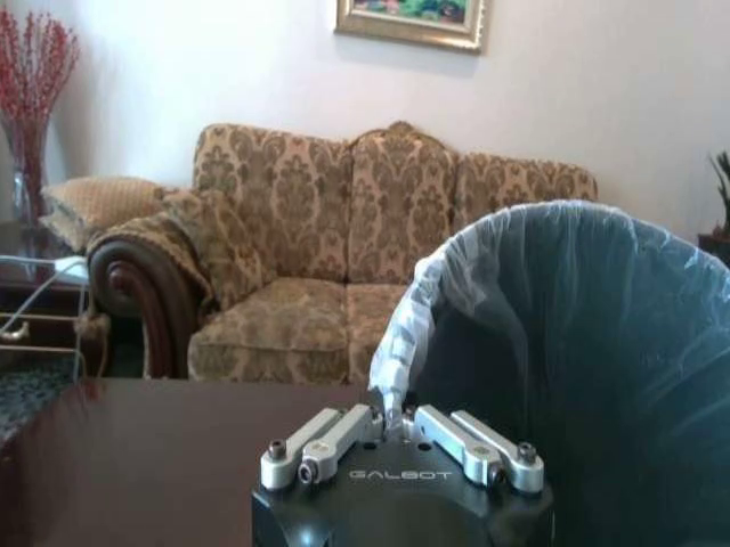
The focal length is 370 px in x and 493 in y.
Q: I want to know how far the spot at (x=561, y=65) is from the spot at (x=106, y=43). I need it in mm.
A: 2489 mm
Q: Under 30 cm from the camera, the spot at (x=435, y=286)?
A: Yes
